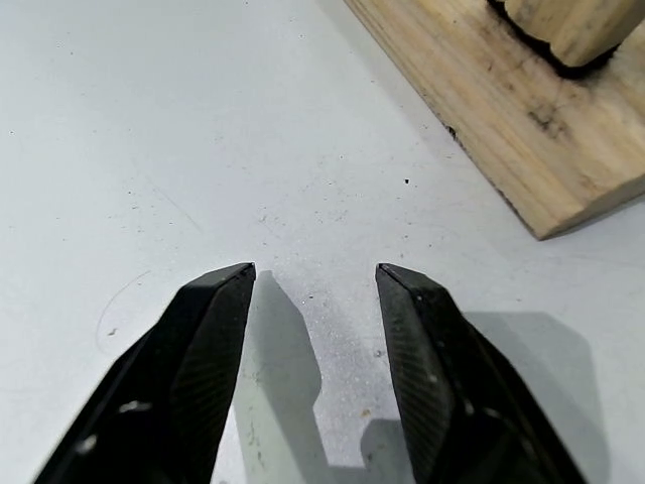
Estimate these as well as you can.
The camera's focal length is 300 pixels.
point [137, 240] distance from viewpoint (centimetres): 12.5
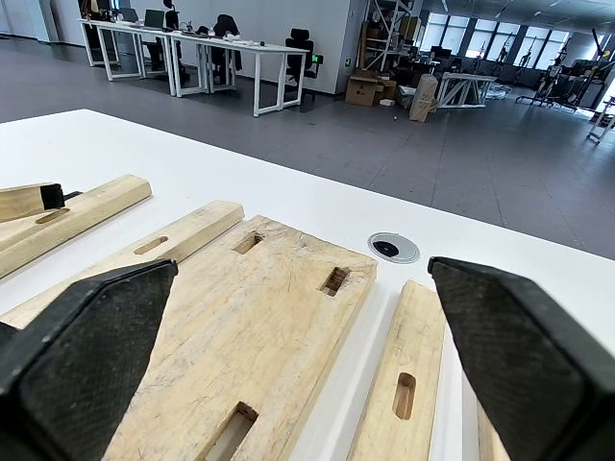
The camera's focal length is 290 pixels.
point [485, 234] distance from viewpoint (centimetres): 37.4
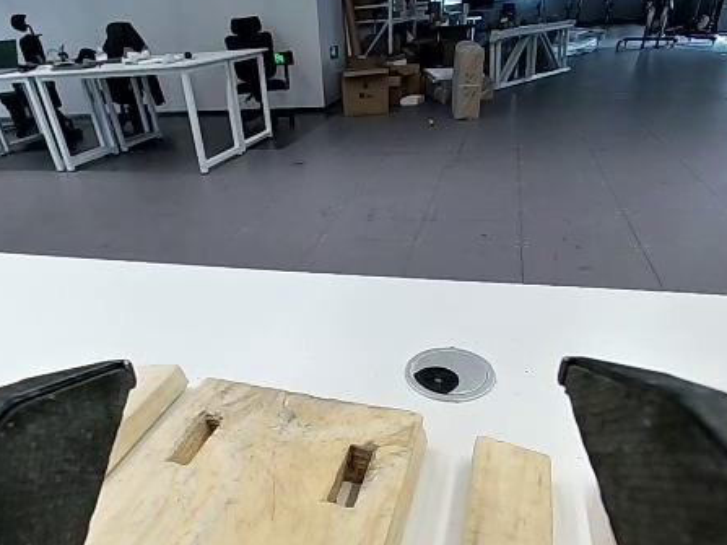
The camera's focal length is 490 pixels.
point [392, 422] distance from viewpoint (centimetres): 24.8
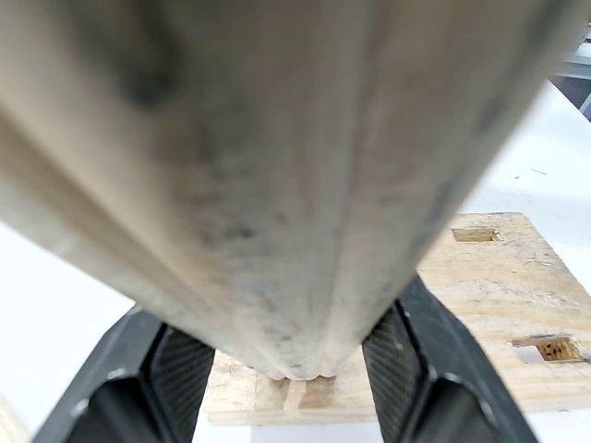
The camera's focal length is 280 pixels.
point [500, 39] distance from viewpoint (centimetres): 2.7
